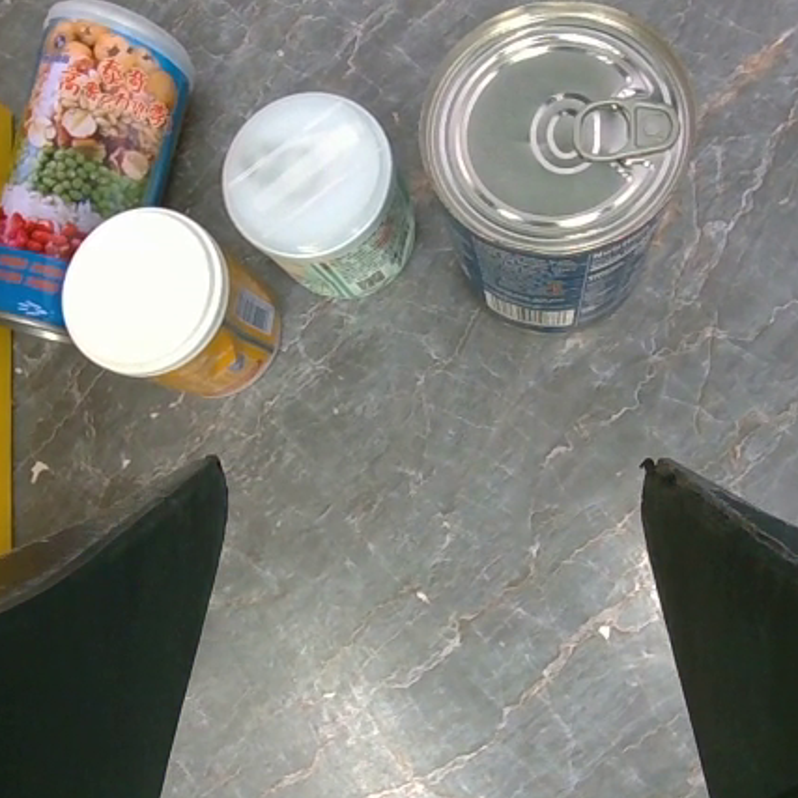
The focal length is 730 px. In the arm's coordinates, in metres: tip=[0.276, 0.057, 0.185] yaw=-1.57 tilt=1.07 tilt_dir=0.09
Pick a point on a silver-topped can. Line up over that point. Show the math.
Silver-topped can: at (555, 148)
Where the gripper would land: (496, 509)
Gap right in the picture ≈ 0.029 m
Gap up in the picture ≈ 0.109 m
Picture right, in the arm's axes = (cos(yaw), sin(yaw)) = (cos(-1.57), sin(-1.57)) = (0.001, -1.000)
Picture up, in the arm's axes = (-sin(yaw), cos(yaw)) = (1.000, 0.001)
Move = gap right × picture right + gap up × picture up = 0.029 × (0.001, -1.000) + 0.109 × (1.000, 0.001) = (0.109, -0.029) m
Target = tip + move = (0.276, 0.057) + (0.109, -0.029) = (0.385, 0.028) m
Length of the move = √(0.109² + (-0.029)²) = 0.113 m
Lined up before moving (within 0.02 m)? 0.113 ≥ 0.02, so no
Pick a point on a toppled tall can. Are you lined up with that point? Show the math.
Toppled tall can: at (75, 139)
Where the gripper would land: (496, 509)
Gap right in the picture ≈ -0.170 m
Gap up in the picture ≈ 0.154 m
Picture right, in the arm's axes = (cos(yaw), sin(yaw)) = (cos(-1.57), sin(-1.57)) = (0.001, -1.000)
Picture up, in the arm's axes = (-sin(yaw), cos(yaw)) = (1.000, 0.001)
Move = gap right × picture right + gap up × picture up = -0.170 × (0.001, -1.000) + 0.154 × (1.000, 0.001) = (0.154, 0.170) m
Target = tip + move = (0.276, 0.057) + (0.154, 0.170) = (0.430, 0.227) m
Length of the move = √(0.154² + 0.170²) = 0.229 m
Lined up (within 0.02 m)? 0.229 ≥ 0.02, so no
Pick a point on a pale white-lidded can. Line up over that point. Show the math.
Pale white-lidded can: at (320, 195)
Where the gripper would land: (496, 509)
Gap right in the picture ≈ -0.059 m
Gap up in the picture ≈ 0.117 m
Picture right, in the arm's axes = (cos(yaw), sin(yaw)) = (cos(-1.57), sin(-1.57)) = (0.001, -1.000)
Picture up, in the arm's axes = (-sin(yaw), cos(yaw)) = (1.000, 0.001)
Move = gap right × picture right + gap up × picture up = -0.059 × (0.001, -1.000) + 0.117 × (1.000, 0.001) = (0.117, 0.059) m
Target = tip + move = (0.276, 0.057) + (0.117, 0.059) = (0.393, 0.116) m
Length of the move = √(0.117² + 0.059²) = 0.131 m
Lined up before moving (within 0.02 m)? 0.131 ≥ 0.02, so no
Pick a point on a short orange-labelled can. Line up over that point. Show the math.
Short orange-labelled can: at (169, 301)
Where the gripper would land: (496, 509)
Gap right in the picture ≈ -0.116 m
Gap up in the picture ≈ 0.076 m
Picture right, in the arm's axes = (cos(yaw), sin(yaw)) = (cos(-1.57), sin(-1.57)) = (0.001, -1.000)
Picture up, in the arm's axes = (-sin(yaw), cos(yaw)) = (1.000, 0.001)
Move = gap right × picture right + gap up × picture up = -0.116 × (0.001, -1.000) + 0.076 × (1.000, 0.001) = (0.076, 0.116) m
Target = tip + move = (0.276, 0.057) + (0.076, 0.116) = (0.352, 0.173) m
Length of the move = √(0.076² + 0.116²) = 0.139 m
Lined up before moving (within 0.02 m)? 0.139 ≥ 0.02, so no
